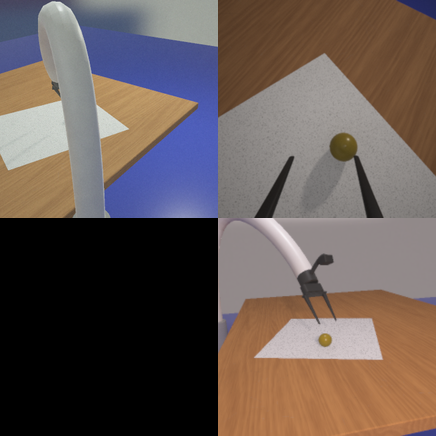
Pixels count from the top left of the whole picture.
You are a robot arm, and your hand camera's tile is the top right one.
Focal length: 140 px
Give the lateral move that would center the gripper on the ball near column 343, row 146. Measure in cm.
right 2.5 cm
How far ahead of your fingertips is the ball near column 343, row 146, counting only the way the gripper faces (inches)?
1.2 in
